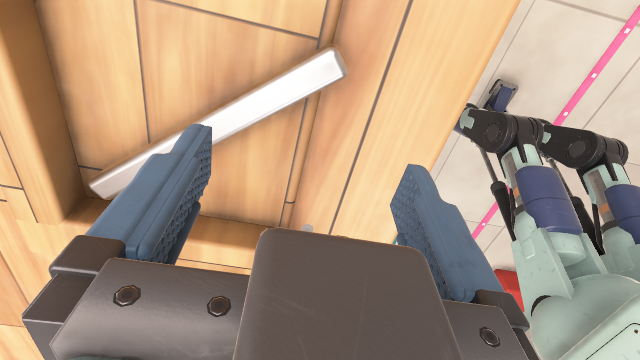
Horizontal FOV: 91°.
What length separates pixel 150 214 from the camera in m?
0.094

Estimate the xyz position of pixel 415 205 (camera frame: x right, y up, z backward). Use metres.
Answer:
(0.041, -0.011, -0.134)

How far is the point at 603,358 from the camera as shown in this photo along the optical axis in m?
0.314

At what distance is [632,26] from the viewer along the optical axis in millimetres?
890

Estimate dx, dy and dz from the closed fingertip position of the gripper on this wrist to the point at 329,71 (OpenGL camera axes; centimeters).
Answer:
(1.2, 6.6, -5.1)

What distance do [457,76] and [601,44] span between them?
1.041 m

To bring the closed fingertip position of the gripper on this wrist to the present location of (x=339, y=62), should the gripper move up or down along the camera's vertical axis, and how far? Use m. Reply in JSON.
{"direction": "up", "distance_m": 0.071}

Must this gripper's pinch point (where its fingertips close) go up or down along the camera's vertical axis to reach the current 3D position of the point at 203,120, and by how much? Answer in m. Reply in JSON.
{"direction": "up", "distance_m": 0.038}

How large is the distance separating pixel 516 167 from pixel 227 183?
533mm

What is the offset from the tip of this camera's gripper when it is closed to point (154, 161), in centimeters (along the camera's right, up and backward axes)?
(-5.4, 0.1, 4.5)

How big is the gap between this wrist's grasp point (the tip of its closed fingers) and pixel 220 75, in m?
0.120

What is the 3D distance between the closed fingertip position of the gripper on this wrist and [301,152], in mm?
111

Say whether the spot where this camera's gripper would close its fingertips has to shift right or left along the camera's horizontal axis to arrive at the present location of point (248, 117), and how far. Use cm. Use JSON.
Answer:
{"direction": "left", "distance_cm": 4.6}

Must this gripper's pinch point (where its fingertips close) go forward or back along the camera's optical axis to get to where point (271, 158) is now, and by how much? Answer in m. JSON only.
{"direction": "forward", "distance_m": 0.113}

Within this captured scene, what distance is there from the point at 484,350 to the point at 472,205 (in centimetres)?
135.7

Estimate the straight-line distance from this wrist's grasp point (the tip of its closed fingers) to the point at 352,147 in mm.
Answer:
127

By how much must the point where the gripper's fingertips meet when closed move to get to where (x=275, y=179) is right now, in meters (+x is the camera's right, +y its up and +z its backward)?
(-0.034, -0.005, -0.126)

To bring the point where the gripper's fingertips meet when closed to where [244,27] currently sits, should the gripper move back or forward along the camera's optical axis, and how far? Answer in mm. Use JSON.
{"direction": "forward", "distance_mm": 52}

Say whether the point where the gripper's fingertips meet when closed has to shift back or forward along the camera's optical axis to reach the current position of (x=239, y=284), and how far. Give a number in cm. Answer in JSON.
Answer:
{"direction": "back", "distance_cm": 8.9}

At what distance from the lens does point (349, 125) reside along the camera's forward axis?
0.265 meters
